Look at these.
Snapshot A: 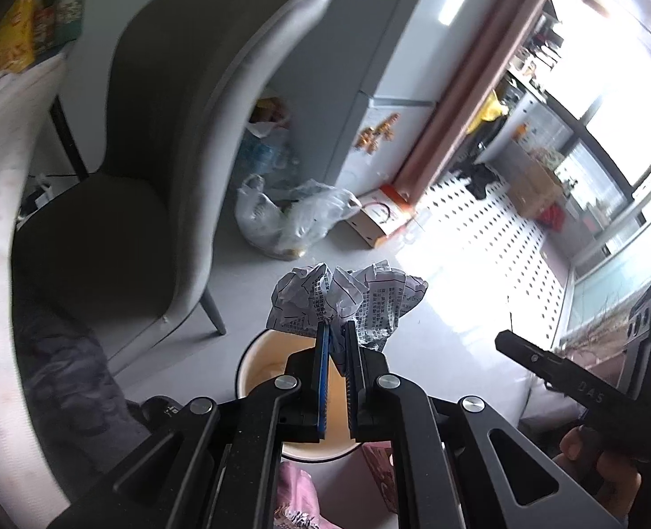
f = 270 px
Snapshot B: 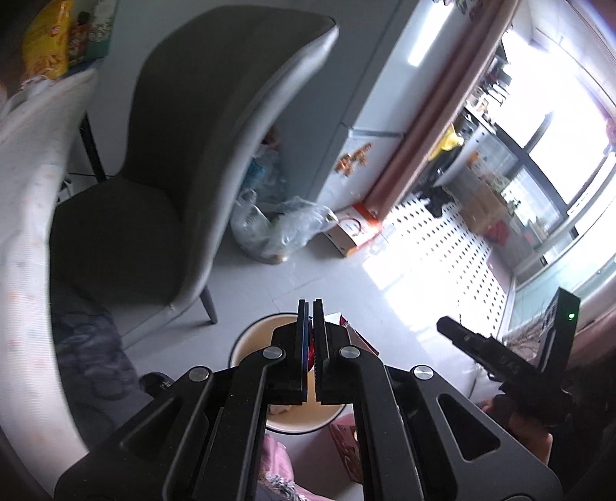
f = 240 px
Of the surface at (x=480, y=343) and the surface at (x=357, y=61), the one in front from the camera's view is the surface at (x=480, y=343).
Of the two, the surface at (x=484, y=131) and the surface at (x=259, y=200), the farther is the surface at (x=484, y=131).
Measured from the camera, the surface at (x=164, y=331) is 0.667 metres away.
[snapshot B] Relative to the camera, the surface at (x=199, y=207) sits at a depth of 0.242 metres.
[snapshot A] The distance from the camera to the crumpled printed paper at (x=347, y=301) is 0.130 metres.
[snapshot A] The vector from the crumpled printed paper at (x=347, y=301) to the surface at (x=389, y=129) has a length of 0.865 metres.
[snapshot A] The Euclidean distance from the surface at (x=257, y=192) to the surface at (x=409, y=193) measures 0.736 metres.
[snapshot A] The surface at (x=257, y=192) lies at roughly 0.805 metres from the camera.
